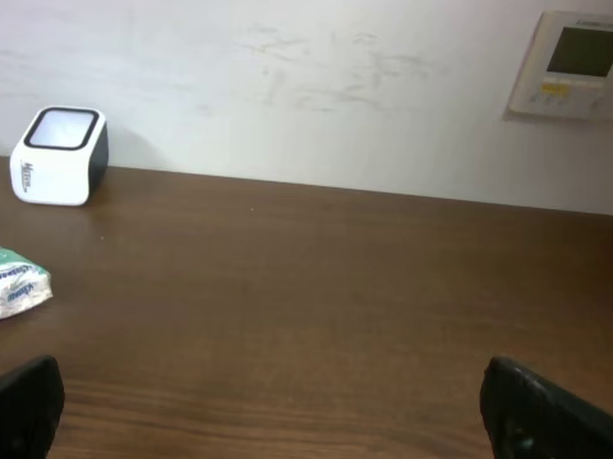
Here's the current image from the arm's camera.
Of pixel [106, 191] and pixel [298, 330], which one is farther from the camera?
Looks like pixel [106, 191].

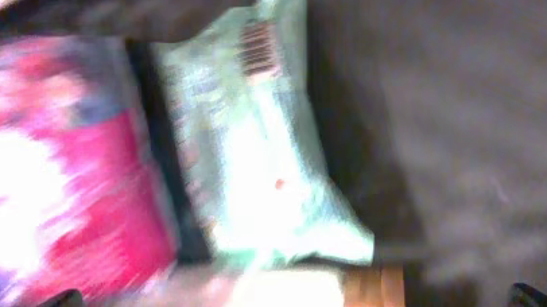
Of pixel [515, 129] and pixel [151, 132], which one is farther from the camera?
Looks like pixel [151, 132].

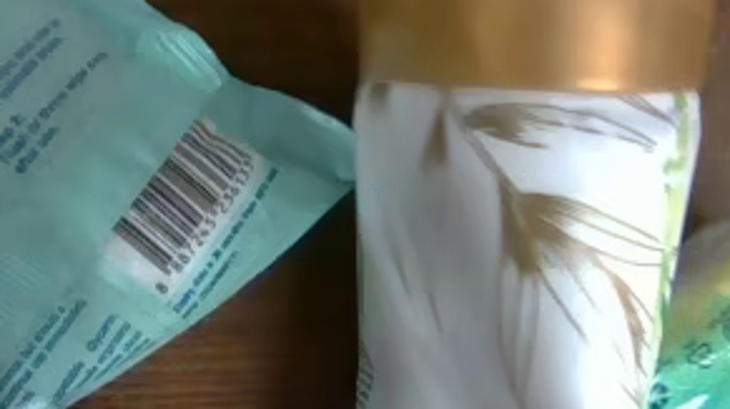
Of pixel [372, 244] and pixel [708, 307], which one is farther from the camera?
Looks like pixel [708, 307].

